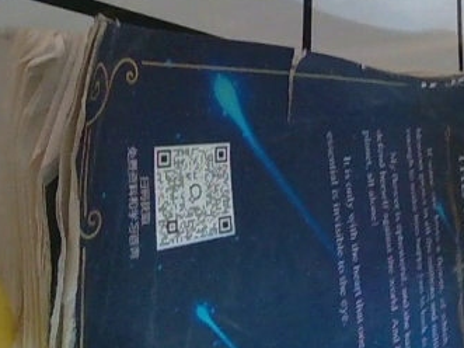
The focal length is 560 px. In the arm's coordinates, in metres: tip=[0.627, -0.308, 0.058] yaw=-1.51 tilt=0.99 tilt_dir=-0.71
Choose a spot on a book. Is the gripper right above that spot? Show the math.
Book: at (258, 239)
Spot straight below the gripper: (176, 290)
Error right in the image ≈ 0.023 m
Error up in the image ≈ 0.010 m
Image right, in the arm's axes = (cos(yaw), sin(yaw)) = (cos(-1.51), sin(-1.51)) = (0.061, -0.998)
Image up, in the arm's axes = (-sin(yaw), cos(yaw)) = (0.998, 0.061)
Move = error right × image right + error up × image up = 0.023 × (0.061, -0.998) + 0.010 × (0.998, 0.061) = (0.011, -0.022) m
Goal = tip + move = (0.627, -0.308) + (0.011, -0.022) = (0.638, -0.330) m
Length of the move = √(0.011² + (-0.022)²) = 0.025 m
Lined up (within 0.02 m)? 0.025 ≥ 0.02, so no
